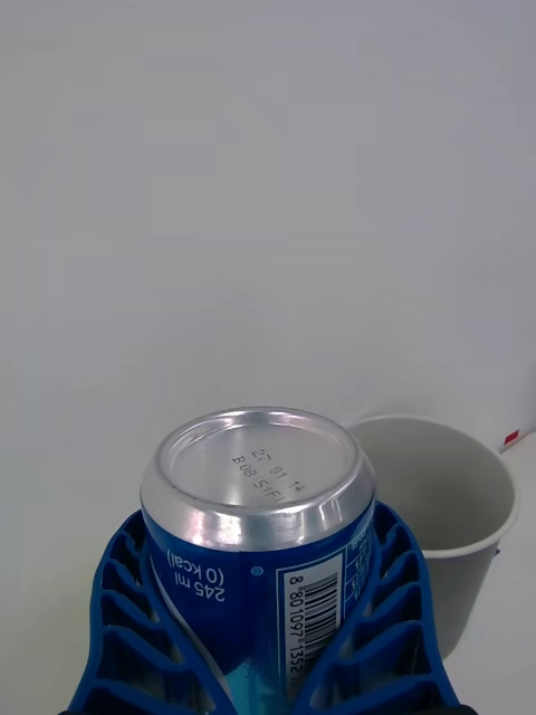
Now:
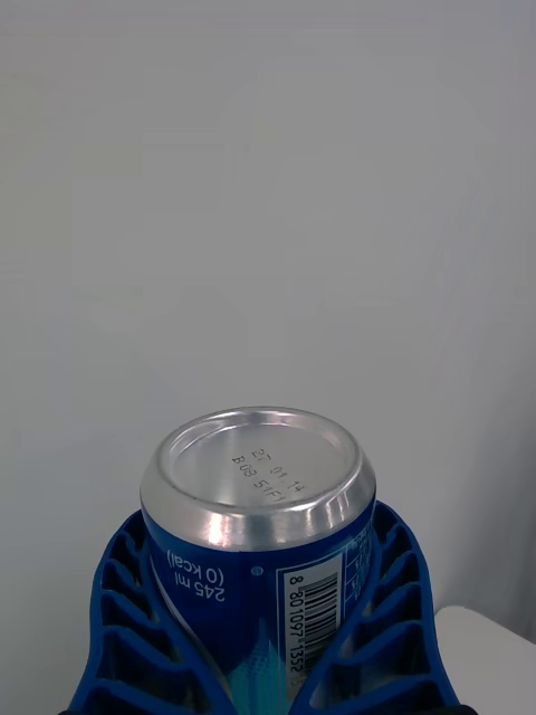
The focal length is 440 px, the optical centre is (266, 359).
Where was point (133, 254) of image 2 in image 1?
[374, 206]
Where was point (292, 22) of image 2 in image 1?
[461, 55]
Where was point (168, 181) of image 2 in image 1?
[392, 168]
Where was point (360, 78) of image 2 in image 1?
[502, 70]
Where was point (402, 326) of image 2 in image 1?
[517, 228]
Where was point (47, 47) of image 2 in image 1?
[350, 120]
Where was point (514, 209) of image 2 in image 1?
out of view
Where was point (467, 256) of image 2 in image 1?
out of view
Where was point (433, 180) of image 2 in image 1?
out of view
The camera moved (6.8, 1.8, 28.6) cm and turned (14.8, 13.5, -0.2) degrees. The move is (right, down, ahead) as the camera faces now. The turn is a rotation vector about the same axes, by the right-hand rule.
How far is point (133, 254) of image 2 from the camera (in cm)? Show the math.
Same point in image 1: (374, 206)
Lens distortion: small
Corrected for the turn = (374, 206) rotated by (-14.8, -13.5, 0.2) degrees = (265, 328)
Shift in x = 265 - 133 = 132 px
Pixels from centre = 265 - 266 = -1 px
Depth = (focal length * move right - pixels from centre * move ahead) / shift = (440 * 6.8 - (-1) * 28.6) / 132 = (2992 - (-28.6)) / 132 = 3020.6 / 132 = 22.9 cm
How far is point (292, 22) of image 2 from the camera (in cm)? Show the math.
Same point in image 1: (461, 55)
Lens distortion: small
Corrected for the turn = (461, 55) rotated by (-14.8, -13.5, 0.2) degrees = (332, 214)
Shift in y = 214 - 22 = 192 px
Pixels from centre = 214 - 359 = -145 px
Depth = (focal length * move down - pixels from centre * move ahead) / shift = (440 * 1.8 - (-145) * 28.6) / 192 = (792 - (-4147)) / 192 = 4939 / 192 = 25.7 cm
